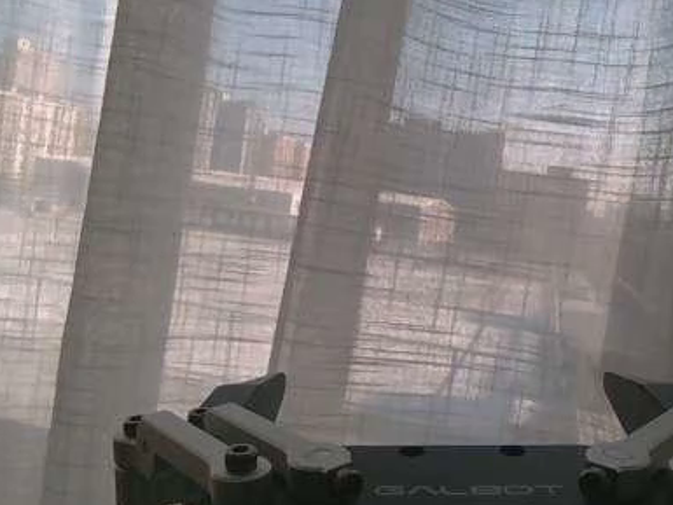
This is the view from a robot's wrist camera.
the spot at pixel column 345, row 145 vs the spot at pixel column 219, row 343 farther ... spot at pixel column 219, row 343
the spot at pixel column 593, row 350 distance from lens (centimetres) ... 36.9
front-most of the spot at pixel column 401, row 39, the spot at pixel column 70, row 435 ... spot at pixel column 401, row 39
